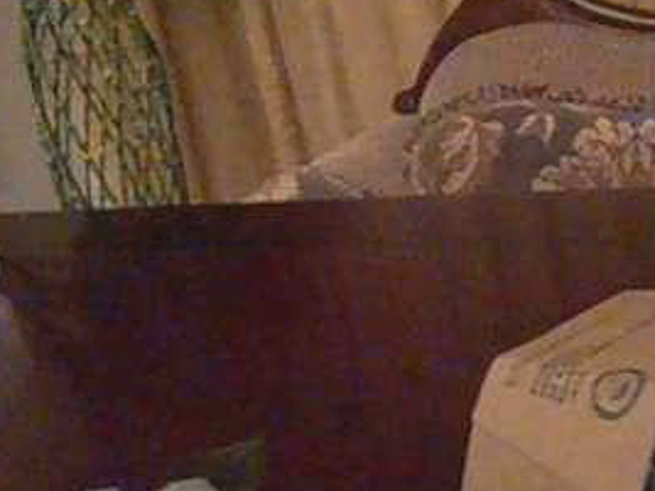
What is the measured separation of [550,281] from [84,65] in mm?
1905

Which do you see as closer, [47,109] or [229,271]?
[229,271]

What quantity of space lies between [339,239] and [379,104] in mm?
2080

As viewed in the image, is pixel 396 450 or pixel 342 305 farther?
pixel 342 305

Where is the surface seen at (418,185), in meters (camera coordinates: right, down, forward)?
(0.152, -0.099, 1.590)

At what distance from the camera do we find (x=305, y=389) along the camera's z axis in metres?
0.37

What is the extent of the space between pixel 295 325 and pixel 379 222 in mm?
125

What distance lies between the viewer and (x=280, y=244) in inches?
21.68

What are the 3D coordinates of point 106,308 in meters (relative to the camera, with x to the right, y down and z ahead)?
(-0.116, 0.033, 0.518)

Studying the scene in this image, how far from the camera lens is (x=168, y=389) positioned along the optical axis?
1.328 ft

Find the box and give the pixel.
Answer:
(648, 413)

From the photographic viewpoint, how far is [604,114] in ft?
4.75

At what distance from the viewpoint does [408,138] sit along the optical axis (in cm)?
163.8

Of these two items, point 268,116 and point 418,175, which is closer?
point 418,175

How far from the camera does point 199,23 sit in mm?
2753

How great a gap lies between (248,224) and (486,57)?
1.20 m

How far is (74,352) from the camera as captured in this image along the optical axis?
1.528ft

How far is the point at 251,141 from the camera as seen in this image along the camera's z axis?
9.219ft
